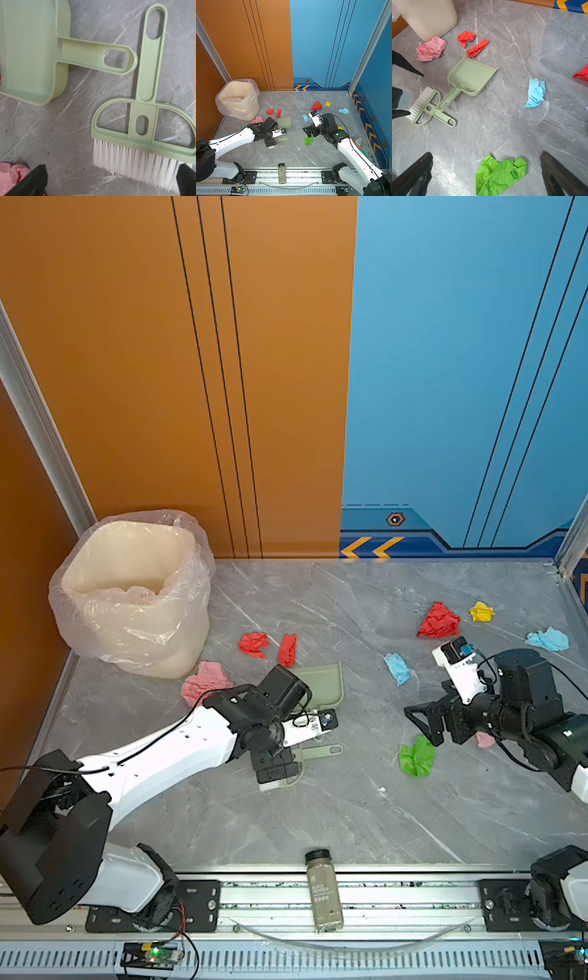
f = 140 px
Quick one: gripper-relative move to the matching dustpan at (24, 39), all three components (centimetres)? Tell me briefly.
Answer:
Estimate: 10.5 cm left, 7.0 cm up and 11.6 cm forward.
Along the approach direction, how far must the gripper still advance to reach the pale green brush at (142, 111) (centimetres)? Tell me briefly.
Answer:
Looks like 5.4 cm.
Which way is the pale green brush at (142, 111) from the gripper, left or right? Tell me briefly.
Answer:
The pale green brush at (142, 111)? right.
